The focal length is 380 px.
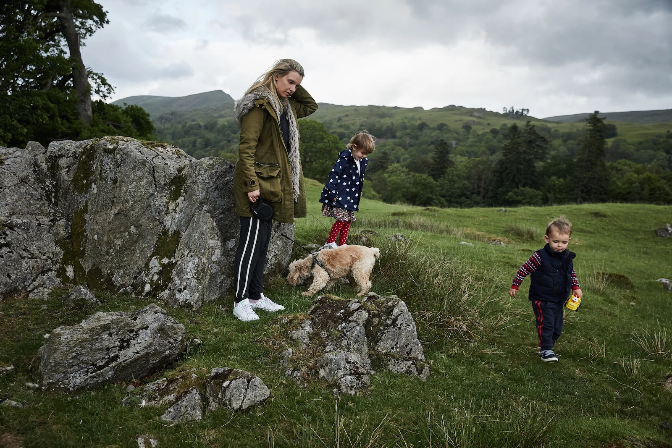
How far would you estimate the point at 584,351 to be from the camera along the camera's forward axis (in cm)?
626

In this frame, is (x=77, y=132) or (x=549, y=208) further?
(x=549, y=208)

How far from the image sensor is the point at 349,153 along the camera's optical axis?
8539 mm

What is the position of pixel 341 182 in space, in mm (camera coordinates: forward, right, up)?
(8484, 118, 935)

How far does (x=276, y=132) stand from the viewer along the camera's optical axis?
5.66 m

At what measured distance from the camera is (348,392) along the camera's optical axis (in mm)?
4238

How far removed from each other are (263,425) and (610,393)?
4621 mm

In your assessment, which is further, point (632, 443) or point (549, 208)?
point (549, 208)

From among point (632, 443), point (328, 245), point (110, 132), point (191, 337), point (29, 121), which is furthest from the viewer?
point (110, 132)

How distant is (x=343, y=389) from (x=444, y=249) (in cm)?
842

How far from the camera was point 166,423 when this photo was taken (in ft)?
11.6

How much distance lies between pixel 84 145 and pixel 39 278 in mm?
2413

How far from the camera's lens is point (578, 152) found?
72.1 meters

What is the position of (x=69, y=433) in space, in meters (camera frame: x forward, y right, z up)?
(3.29, -2.33, -1.83)

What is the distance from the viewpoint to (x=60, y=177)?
666cm

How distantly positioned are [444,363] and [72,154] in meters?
7.18

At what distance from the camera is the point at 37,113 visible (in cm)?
1889

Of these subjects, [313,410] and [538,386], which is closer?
[313,410]

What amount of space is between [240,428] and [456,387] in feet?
8.88

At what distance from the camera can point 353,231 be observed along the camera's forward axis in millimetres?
10297

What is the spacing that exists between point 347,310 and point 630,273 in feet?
46.0

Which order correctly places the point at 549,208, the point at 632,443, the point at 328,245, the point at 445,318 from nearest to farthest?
the point at 632,443 → the point at 445,318 → the point at 328,245 → the point at 549,208

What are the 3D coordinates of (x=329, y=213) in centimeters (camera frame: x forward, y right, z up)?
(863, -14, 23)
